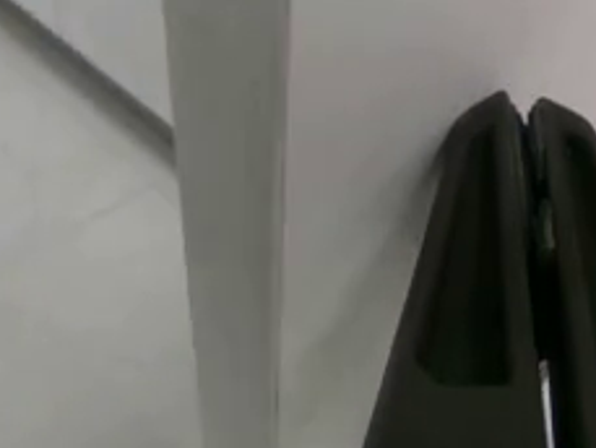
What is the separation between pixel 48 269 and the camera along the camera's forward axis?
971 mm

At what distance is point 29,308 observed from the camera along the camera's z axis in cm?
94.0

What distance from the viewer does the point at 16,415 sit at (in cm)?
86.4

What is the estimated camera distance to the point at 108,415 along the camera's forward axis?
2.819ft

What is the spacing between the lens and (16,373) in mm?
893

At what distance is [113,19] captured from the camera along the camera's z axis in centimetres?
94.3
